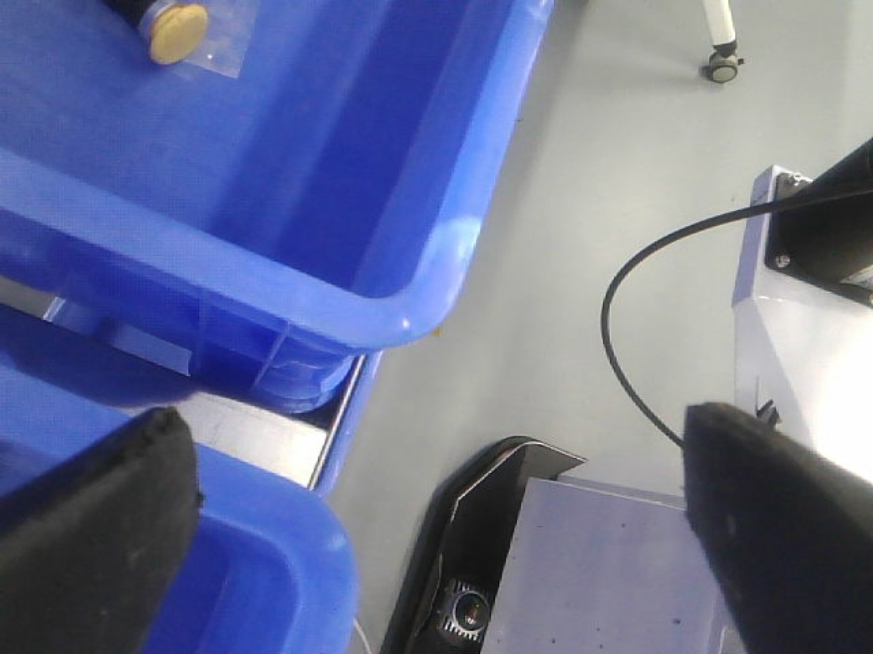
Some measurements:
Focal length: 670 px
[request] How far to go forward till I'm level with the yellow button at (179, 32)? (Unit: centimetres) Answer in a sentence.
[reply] The fingertips would draw level with the yellow button at (179, 32) after a forward move of 27.9 centimetres.
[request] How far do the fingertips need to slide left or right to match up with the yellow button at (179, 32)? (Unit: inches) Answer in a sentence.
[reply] The left-right offset of the yellow button at (179, 32) with respect to the end effector is 5.0 inches to the left.
